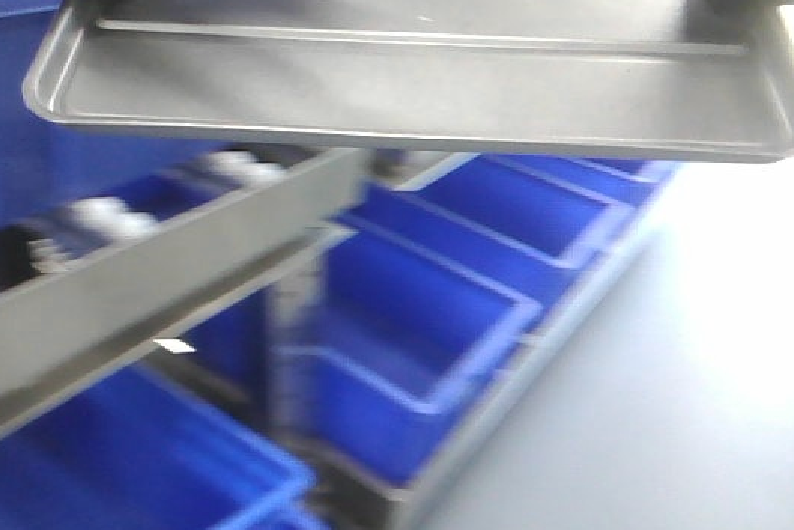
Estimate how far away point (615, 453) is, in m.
1.432
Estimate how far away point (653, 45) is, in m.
0.249
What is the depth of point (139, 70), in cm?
24.2
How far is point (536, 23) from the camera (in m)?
0.256
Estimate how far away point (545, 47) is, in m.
0.249
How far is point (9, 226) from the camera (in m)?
0.522
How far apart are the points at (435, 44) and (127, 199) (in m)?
0.407
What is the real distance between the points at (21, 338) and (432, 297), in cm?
97.8
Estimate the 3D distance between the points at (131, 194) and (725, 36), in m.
0.466
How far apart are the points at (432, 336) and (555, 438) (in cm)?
36.0
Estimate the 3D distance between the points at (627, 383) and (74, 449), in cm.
118.9
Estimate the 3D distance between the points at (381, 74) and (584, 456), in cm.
134.8
